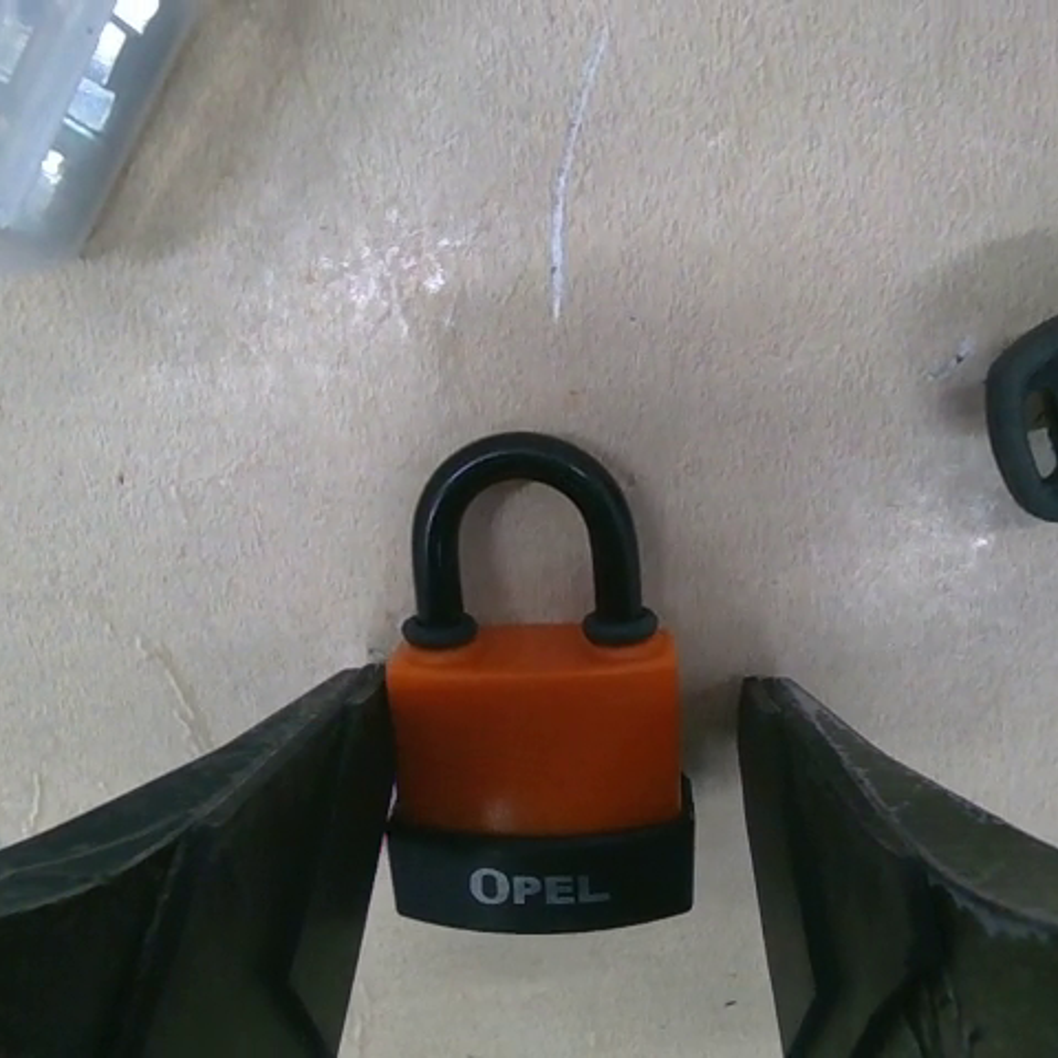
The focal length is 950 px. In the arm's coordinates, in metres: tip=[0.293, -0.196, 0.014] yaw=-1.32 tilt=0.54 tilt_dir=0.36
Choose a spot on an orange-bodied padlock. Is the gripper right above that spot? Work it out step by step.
Orange-bodied padlock: pixel (543, 821)
Where the gripper would land: (567, 692)
Offset right in the picture ≈ -0.001 m
Offset up in the picture ≈ -0.012 m
Picture right, in the arm's axes = (cos(yaw), sin(yaw)) = (cos(-1.32), sin(-1.32)) = (0.248, -0.969)
Picture up, in the arm's axes = (-sin(yaw), cos(yaw)) = (0.969, 0.248)
Move = offset right · picture right + offset up · picture up = -0.001 · (0.248, -0.969) + (-0.012) · (0.969, 0.248) = (-0.012, -0.002) m
Target = tip + move = (0.293, -0.196) + (-0.012, -0.002) = (0.281, -0.198) m
Length of the move = √((-0.012)² + (-0.002)²) = 0.012 m
Lined up (within 0.02 m)? 0.012 < 0.02, so yes
